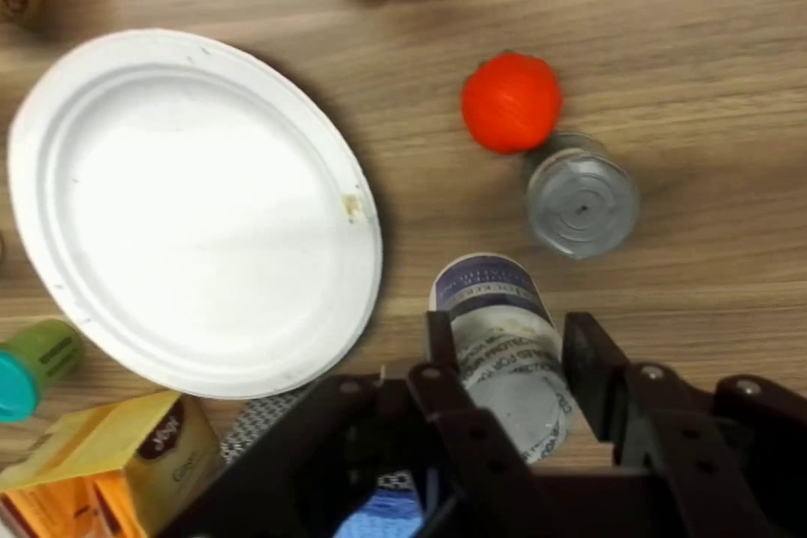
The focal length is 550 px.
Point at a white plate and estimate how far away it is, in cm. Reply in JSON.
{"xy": [191, 225], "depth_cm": 32.8}
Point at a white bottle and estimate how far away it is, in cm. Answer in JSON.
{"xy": [501, 320], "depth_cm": 17.8}
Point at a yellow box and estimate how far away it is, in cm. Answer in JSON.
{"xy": [169, 459], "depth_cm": 34.2}
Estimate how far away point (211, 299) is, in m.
0.346
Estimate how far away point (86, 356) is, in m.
0.384
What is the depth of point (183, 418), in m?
0.363
